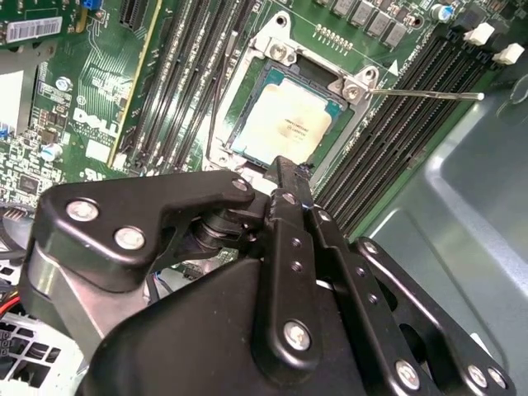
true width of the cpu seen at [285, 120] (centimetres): 4.4
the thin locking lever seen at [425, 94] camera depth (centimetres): 13.6
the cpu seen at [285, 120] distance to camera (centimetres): 18.4
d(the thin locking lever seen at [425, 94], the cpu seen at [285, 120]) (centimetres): 7.3
